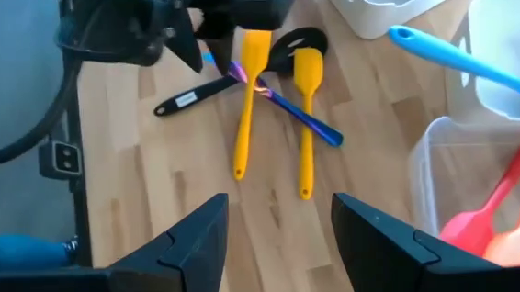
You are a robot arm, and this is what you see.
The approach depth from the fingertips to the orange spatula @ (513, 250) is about 11.5 centimetres.
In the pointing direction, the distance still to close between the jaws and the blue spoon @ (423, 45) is 18.9 centimetres.
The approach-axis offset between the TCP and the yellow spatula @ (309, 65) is 32.5 centimetres.
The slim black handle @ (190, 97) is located 34.8 centimetres from the end effector's fingertips.
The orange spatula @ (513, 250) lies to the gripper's right.
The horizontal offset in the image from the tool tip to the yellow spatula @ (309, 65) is 6.0 centimetres right.
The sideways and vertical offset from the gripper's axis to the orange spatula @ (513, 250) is 21.2 centimetres right and 11.4 centimetres down.
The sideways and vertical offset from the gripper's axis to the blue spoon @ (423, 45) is 13.9 centimetres right and 5.3 centimetres up.
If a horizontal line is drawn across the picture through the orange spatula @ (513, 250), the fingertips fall above it.
